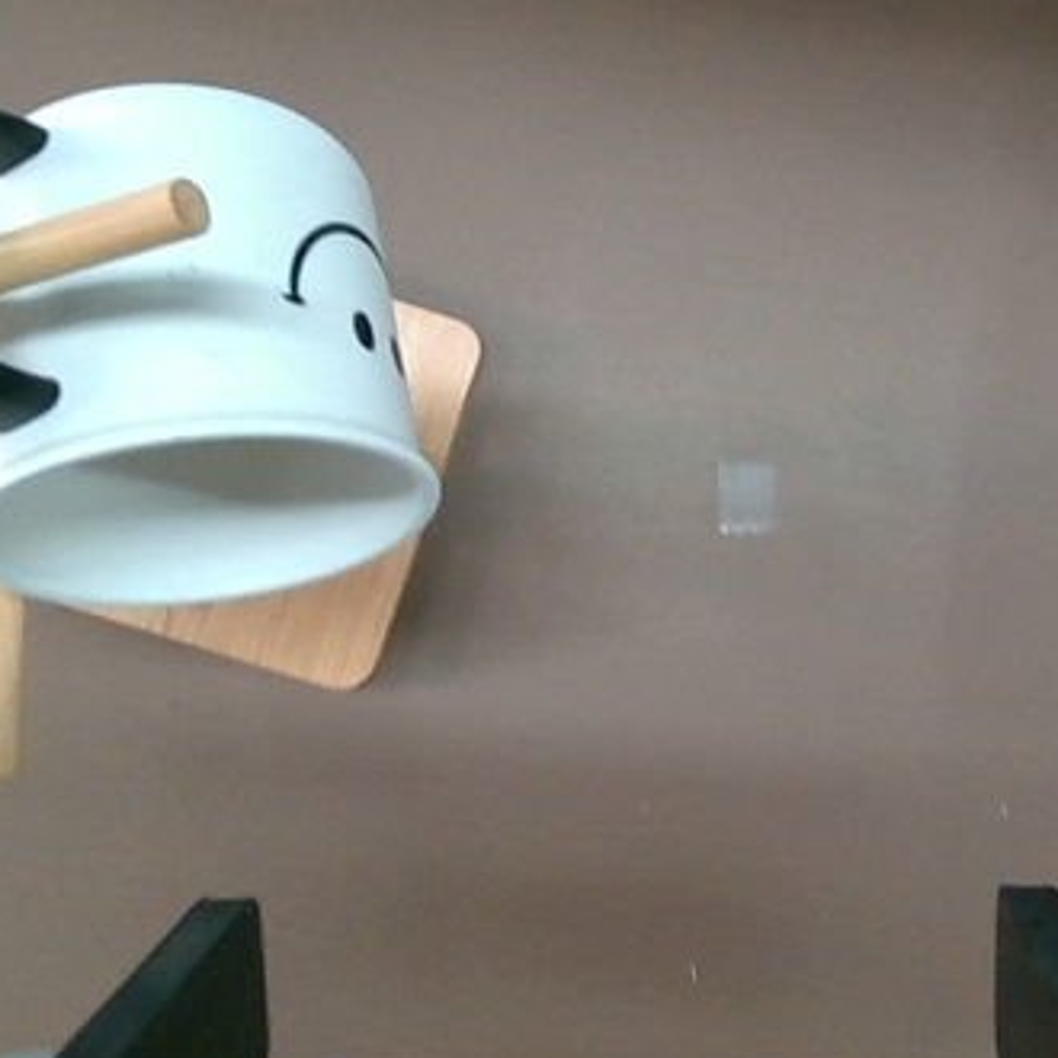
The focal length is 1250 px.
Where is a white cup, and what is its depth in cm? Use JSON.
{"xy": [187, 411], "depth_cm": 22.5}
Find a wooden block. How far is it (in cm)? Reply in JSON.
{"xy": [325, 629], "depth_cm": 51.0}
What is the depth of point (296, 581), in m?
0.310
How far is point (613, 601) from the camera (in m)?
0.526
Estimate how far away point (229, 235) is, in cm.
24.3
